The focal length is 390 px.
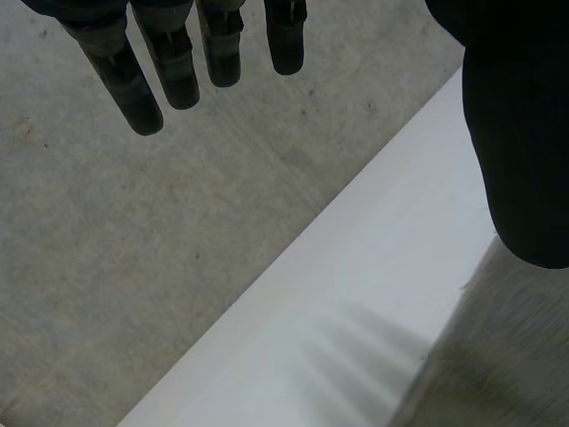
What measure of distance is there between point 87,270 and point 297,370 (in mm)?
402

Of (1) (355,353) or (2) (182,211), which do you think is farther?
(2) (182,211)

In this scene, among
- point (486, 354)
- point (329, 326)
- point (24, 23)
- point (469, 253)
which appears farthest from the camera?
point (24, 23)

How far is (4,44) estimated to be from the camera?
563 mm

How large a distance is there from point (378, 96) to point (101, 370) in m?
0.678

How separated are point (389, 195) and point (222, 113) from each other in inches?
12.30

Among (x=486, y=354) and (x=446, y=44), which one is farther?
(x=446, y=44)

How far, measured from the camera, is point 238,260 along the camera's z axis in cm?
67.0

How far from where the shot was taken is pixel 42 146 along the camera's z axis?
0.579m

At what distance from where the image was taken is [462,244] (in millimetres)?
327

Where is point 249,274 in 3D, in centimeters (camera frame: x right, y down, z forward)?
(-6.1, 10.6, 67.6)

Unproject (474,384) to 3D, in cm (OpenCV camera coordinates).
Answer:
(11.1, 9.9, 21.9)

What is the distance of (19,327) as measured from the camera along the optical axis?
0.575m

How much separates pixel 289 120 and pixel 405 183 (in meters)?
0.262

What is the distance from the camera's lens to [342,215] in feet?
1.995

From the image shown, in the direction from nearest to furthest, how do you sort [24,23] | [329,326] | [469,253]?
[469,253] < [329,326] < [24,23]

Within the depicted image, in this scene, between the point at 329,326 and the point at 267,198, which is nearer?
the point at 329,326

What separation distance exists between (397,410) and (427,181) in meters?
0.302

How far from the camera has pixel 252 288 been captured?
25.96 inches

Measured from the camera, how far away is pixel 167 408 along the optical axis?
0.513 m

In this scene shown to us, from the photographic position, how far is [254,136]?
2.210ft

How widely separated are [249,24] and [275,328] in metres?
0.505

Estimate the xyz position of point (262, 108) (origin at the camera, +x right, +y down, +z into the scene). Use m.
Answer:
(-0.038, -0.182, 0.677)
